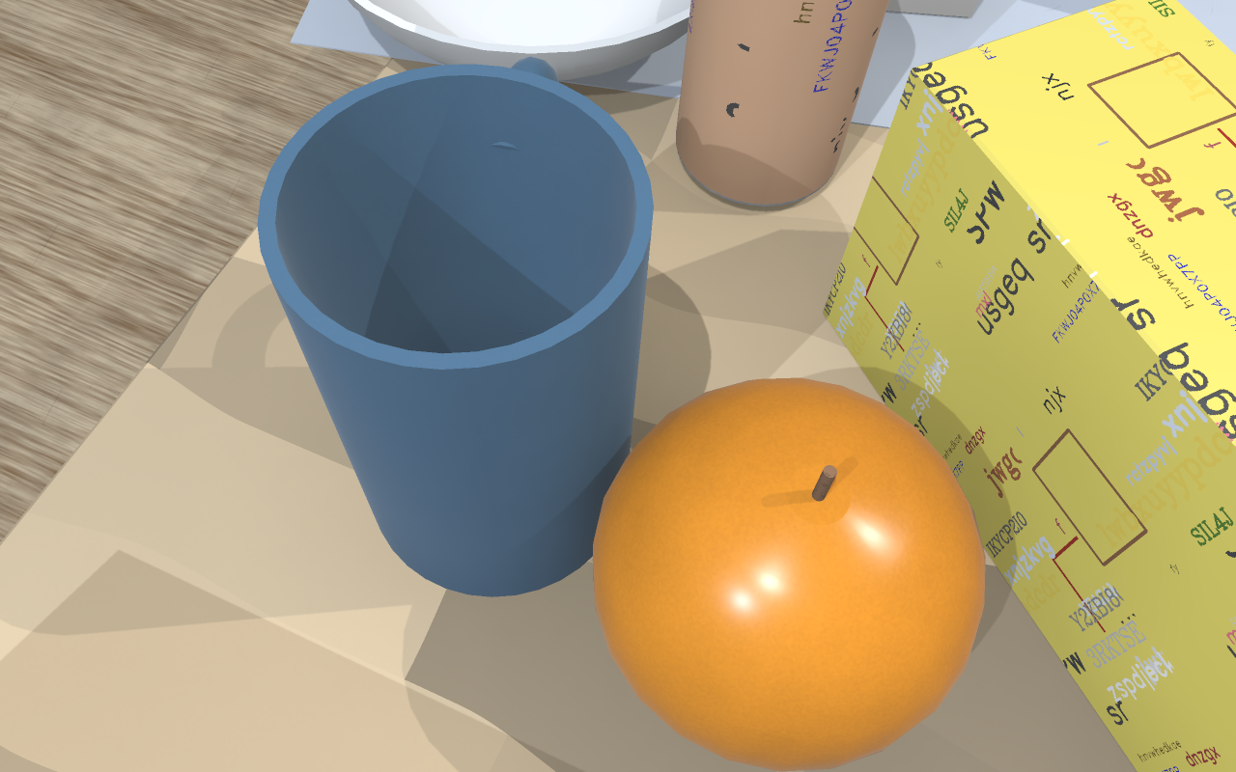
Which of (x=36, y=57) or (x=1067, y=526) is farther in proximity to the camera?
(x=36, y=57)

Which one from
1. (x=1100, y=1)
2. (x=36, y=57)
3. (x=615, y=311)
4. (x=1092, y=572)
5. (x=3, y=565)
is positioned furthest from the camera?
(x=36, y=57)

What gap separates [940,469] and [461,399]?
98 mm

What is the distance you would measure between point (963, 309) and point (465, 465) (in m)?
0.122

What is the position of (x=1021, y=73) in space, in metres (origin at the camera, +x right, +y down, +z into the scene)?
(0.087, -0.068, 0.222)

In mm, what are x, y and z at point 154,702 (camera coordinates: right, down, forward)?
(-109, 75, 241)

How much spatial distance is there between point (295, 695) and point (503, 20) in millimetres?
234

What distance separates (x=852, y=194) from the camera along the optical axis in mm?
328

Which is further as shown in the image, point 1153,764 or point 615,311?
point 1153,764

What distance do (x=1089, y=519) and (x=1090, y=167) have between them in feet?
0.247

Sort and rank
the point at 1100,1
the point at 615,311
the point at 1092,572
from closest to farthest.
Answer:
the point at 615,311 < the point at 1092,572 < the point at 1100,1

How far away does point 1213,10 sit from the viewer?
378 mm

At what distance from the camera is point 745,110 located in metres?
0.286

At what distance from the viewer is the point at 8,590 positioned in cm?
25.4

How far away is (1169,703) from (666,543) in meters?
0.119

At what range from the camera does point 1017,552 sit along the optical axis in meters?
0.253

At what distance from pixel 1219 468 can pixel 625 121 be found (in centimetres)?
21.6

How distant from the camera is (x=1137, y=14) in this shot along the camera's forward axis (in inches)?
9.15

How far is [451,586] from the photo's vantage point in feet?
0.835

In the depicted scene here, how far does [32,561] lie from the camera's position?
258 millimetres

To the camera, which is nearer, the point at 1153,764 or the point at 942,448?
the point at 1153,764

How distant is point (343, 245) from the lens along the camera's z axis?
8.33 inches

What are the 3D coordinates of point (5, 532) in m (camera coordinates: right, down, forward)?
(-0.673, 0.161, 1.124)
